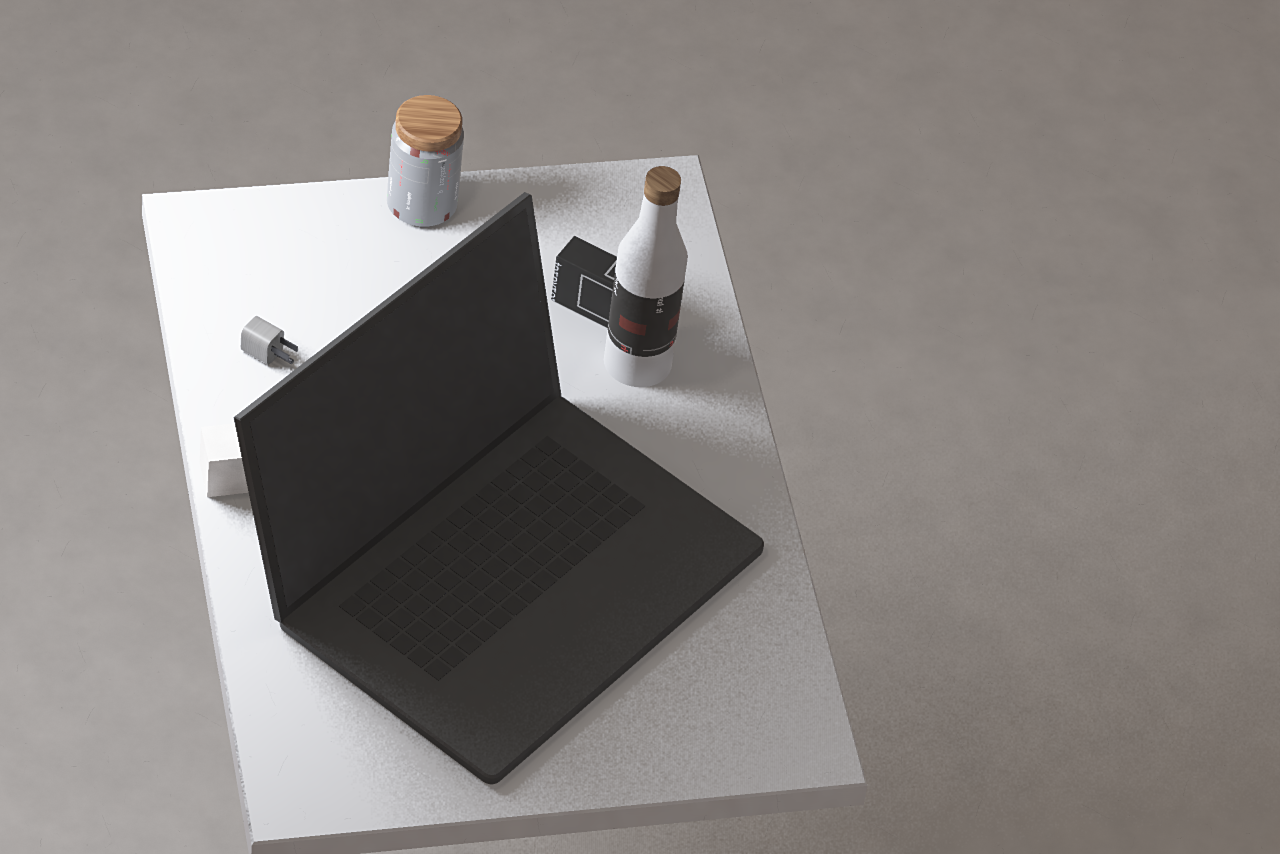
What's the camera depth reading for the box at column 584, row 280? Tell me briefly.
Roughly 14.2 ft from the viewpoint.
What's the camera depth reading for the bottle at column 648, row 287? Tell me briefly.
Roughly 13.8 ft from the viewpoint.
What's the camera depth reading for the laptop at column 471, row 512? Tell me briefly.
Roughly 13.7 ft from the viewpoint.
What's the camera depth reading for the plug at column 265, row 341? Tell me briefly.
Roughly 14.0 ft from the viewpoint.
